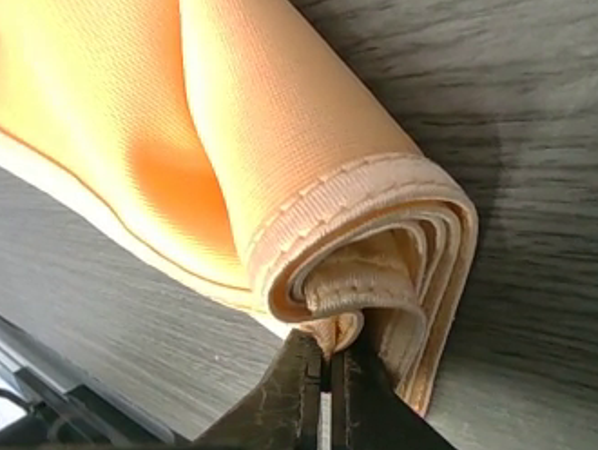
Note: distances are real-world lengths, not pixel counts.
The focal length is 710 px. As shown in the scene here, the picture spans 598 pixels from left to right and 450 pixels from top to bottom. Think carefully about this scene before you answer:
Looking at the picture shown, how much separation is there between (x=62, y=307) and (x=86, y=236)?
110 mm

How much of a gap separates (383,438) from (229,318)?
12.3 centimetres

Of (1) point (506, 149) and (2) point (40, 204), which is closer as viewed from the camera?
(1) point (506, 149)

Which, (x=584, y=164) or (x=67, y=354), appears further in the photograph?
(x=67, y=354)

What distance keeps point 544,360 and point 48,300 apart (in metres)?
0.340

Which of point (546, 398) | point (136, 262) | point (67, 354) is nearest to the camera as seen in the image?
point (546, 398)

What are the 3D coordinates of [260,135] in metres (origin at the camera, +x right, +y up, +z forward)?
(-0.006, 0.013, 0.105)

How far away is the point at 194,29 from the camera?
11.6cm

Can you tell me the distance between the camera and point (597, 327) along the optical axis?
0.098 m

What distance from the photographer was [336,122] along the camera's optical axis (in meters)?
0.103

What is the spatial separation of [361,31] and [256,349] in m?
0.112

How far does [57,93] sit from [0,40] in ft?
0.066

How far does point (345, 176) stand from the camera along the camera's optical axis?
0.322ft

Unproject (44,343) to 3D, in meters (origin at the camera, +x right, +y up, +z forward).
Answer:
(-0.166, -0.078, 0.471)

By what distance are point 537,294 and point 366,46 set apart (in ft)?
0.152

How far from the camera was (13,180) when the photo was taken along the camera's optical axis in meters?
0.334

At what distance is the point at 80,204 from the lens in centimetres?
15.0

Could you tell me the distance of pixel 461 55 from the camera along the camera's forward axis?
97mm

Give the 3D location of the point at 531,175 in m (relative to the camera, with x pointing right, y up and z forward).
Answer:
(0.032, 0.007, 0.096)

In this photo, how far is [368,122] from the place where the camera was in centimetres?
10.4

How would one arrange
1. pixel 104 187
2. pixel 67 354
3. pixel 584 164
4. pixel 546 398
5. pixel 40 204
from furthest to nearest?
pixel 67 354 > pixel 40 204 > pixel 104 187 > pixel 546 398 > pixel 584 164

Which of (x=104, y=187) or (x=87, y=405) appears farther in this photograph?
(x=87, y=405)

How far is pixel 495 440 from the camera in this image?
12.8cm
